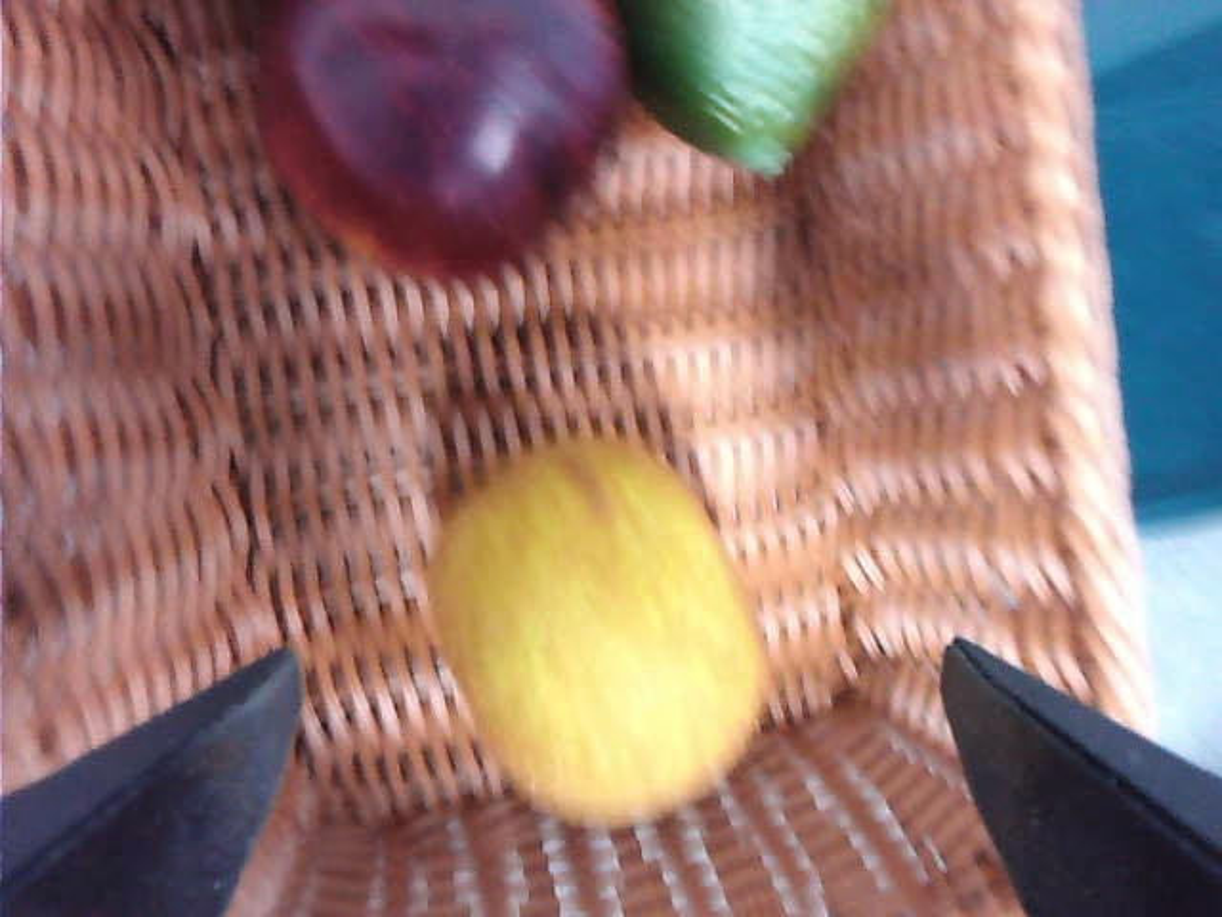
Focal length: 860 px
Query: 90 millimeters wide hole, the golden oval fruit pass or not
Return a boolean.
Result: True
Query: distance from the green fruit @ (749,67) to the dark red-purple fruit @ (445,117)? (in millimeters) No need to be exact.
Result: ~55 millimeters.
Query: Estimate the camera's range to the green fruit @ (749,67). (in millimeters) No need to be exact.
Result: ~151 millimeters.
